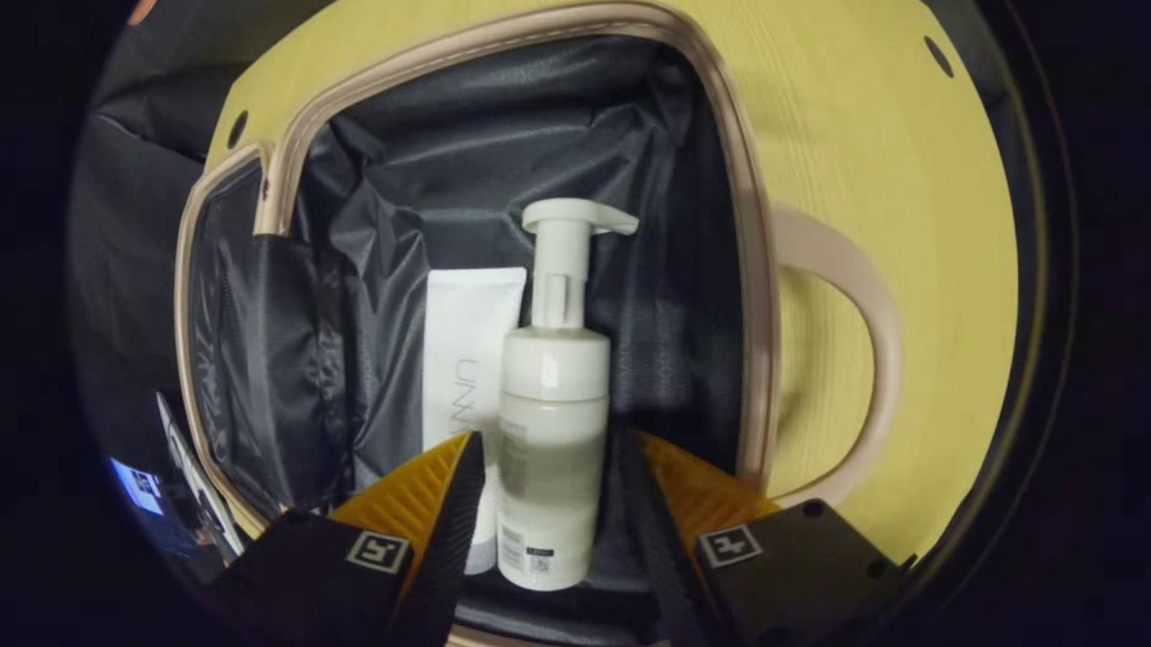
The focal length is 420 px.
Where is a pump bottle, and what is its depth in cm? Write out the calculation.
Position in the image: (551, 440)
Edge pixels: (499, 387), (608, 402)
Apparent size = sqrt((608 - 499)**2 + (402 - 387)**2) = 110 px
Actual size ~ 3.7 cm
Distance = focal length * actual size / apparent size = 420 * 3.7 / 110 = 14.1 cm
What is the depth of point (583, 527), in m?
0.13
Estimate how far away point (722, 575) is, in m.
0.06
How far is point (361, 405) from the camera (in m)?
0.22
